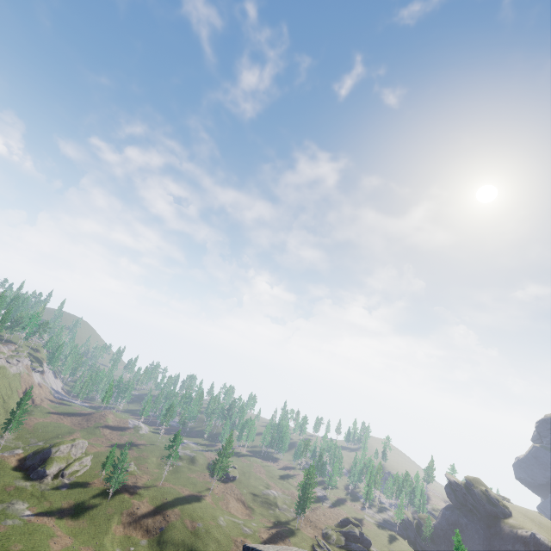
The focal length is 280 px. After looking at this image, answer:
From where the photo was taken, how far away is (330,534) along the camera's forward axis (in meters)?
67.8

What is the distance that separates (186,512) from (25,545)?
29.1 metres

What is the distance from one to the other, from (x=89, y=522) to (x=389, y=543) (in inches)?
2902

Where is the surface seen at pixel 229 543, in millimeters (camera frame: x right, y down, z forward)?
(-9258, 53904, 55375)

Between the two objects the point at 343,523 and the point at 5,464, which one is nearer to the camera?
the point at 5,464

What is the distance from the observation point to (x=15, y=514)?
45.3 m

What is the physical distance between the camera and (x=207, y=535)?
5569cm

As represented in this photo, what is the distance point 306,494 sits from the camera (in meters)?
70.8

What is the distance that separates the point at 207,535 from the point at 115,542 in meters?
16.8

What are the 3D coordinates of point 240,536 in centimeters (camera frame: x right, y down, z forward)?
(-740, 5542, 5844)

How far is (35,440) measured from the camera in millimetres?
70375

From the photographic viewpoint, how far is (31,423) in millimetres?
75812

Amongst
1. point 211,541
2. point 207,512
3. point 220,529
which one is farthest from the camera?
point 207,512

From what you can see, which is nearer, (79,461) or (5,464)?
(5,464)

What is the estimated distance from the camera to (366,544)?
225ft

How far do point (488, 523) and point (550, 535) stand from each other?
40.4 ft

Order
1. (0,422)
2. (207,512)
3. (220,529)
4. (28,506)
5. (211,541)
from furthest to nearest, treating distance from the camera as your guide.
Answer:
1. (0,422)
2. (207,512)
3. (220,529)
4. (211,541)
5. (28,506)

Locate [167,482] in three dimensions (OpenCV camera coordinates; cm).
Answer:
(-2743, 5256, 6994)

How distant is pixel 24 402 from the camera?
6438cm

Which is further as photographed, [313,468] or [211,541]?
[313,468]

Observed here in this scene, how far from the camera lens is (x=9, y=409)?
245 ft

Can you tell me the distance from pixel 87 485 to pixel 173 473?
938 inches

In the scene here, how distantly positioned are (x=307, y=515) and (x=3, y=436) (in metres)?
80.5
